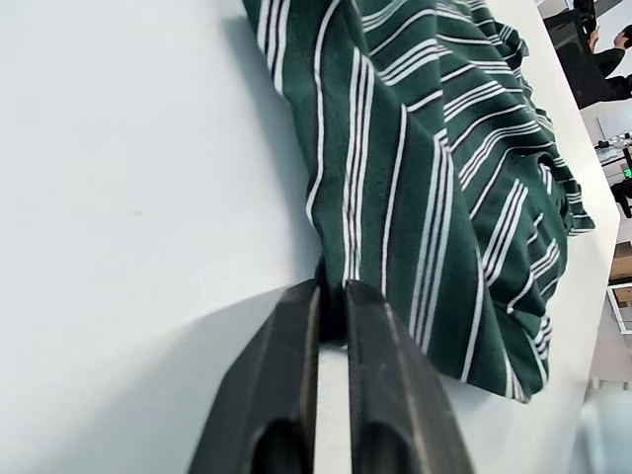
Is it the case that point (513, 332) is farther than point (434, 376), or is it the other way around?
point (513, 332)

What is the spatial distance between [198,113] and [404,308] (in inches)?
3.97

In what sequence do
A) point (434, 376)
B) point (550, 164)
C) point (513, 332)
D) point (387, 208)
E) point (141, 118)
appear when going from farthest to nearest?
point (550, 164) > point (513, 332) > point (387, 208) > point (141, 118) > point (434, 376)

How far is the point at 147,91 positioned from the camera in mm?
88

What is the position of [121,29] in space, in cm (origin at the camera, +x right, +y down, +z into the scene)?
(-5.9, -6.7, 8.7)

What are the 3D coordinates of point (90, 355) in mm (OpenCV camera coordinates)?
(-53, 22, 68)

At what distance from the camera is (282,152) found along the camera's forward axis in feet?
0.344

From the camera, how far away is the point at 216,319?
86 millimetres

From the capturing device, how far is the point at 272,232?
0.333 feet

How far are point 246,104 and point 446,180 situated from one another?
0.280ft

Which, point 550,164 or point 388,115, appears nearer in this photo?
point 388,115

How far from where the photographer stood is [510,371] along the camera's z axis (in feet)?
0.460

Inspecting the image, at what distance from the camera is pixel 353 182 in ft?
0.366

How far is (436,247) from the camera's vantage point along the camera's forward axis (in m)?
0.124

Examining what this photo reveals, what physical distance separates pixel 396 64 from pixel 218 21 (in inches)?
3.23

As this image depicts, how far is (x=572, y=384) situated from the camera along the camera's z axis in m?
0.246

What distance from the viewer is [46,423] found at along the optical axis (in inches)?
2.40

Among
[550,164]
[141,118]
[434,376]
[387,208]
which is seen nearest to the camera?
[434,376]

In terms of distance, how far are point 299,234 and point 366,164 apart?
0.132 feet

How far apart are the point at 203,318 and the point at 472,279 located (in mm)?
106

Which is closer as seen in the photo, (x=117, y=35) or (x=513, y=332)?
(x=117, y=35)

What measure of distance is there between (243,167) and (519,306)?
0.173 meters

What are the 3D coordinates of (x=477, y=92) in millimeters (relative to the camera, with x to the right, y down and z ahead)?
(101, -109, 197)
